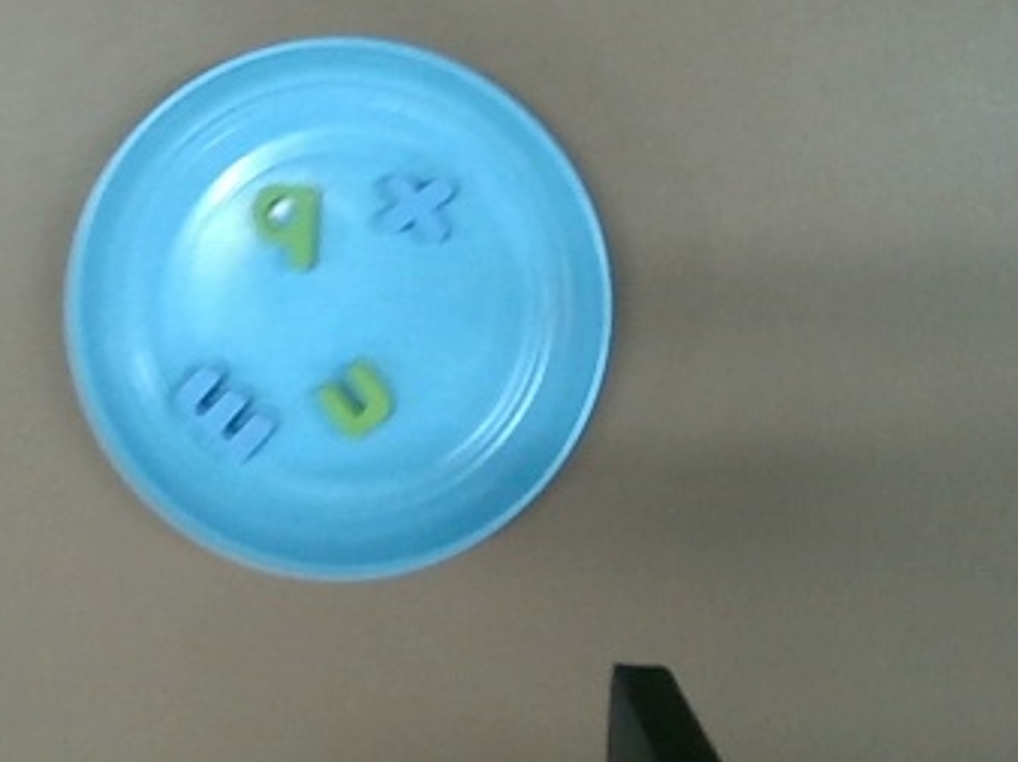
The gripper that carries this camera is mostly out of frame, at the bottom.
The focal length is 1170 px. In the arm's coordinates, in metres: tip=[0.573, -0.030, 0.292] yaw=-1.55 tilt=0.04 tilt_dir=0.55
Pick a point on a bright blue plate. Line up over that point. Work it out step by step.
Bright blue plate: pixel (510, 459)
Spot straight below the gripper: (327, 411)
Error right in the picture ≈ 0.070 m
Error up in the picture ≈ -0.018 m
Picture right, in the arm's axes = (cos(yaw), sin(yaw)) = (cos(-1.55), sin(-1.55)) = (0.021, -1.000)
Picture up, in the arm's axes = (-sin(yaw), cos(yaw)) = (1.000, 0.021)
Move = error right × picture right + error up × picture up = 0.070 × (0.021, -1.000) + (-0.018) × (1.000, 0.021) = (-0.017, -0.070) m
New position = tip + move = (0.573, -0.030) + (-0.017, -0.070) = (0.556, -0.100) m
Distance to move = √((-0.017)² + (-0.070)²) = 0.072 m
Already lined up (within 0.02 m)? 0.072 ≥ 0.02, so no
